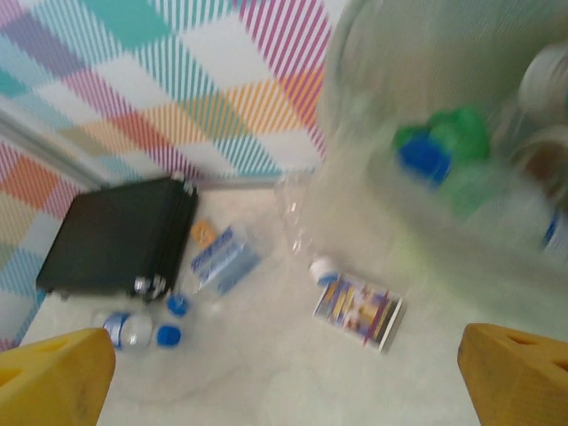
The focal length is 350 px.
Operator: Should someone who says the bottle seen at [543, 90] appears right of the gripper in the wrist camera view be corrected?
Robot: No
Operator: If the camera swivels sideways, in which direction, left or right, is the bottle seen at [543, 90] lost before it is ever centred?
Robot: Left
